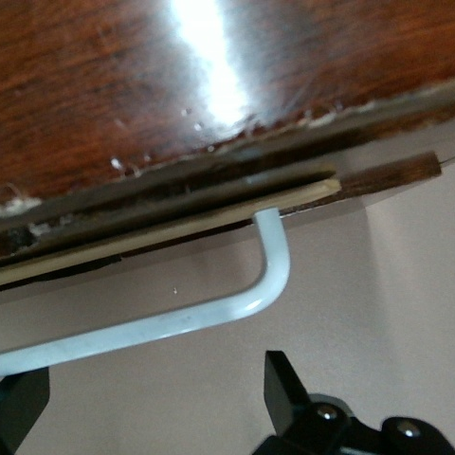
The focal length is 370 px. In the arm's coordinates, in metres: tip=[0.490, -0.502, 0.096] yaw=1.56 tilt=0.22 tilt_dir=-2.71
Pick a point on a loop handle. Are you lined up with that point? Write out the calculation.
Loop handle: pixel (157, 326)
Where the gripper would land: (180, 331)
Error right in the picture ≈ 0.009 m (as if seen from straight overhead; perspective puts the point's pixel left of the landing spot)
Error up in the picture ≈ 0.026 m
Picture right, in the arm's axes = (cos(yaw), sin(yaw)) = (cos(1.56), sin(1.56)) = (0.011, 1.000)
Picture up, in the arm's axes = (-sin(yaw), cos(yaw)) = (-1.000, 0.011)
Move = error right · picture right + error up · picture up = 0.009 · (0.011, 1.000) + 0.026 · (-1.000, 0.011) = (-0.026, 0.009) m
New position = tip + move = (0.490, -0.502) + (-0.026, 0.009) = (0.464, -0.493) m
Length of the move = √((-0.026)² + 0.009²) = 0.028 m
Lined up (within 0.02 m)? 0.028 ≥ 0.02, so no
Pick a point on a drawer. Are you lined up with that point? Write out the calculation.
Drawer: pixel (111, 248)
Where the gripper would land: (180, 331)
Error right in the picture ≈ -0.005 m
Error up in the picture ≈ 0.051 m
Picture right, in the arm's axes = (cos(yaw), sin(yaw)) = (cos(1.56), sin(1.56)) = (0.011, 1.000)
Picture up, in the arm's axes = (-sin(yaw), cos(yaw)) = (-1.000, 0.011)
Move = error right · picture right + error up · picture up = -0.005 · (0.011, 1.000) + 0.051 · (-1.000, 0.011) = (-0.051, -0.004) m
New position = tip + move = (0.490, -0.502) + (-0.051, -0.004) = (0.439, -0.506) m
Length of the move = √((-0.051)² + (-0.004)²) = 0.051 m
Lined up (within 0.02 m)? 0.051 ≥ 0.02, so no
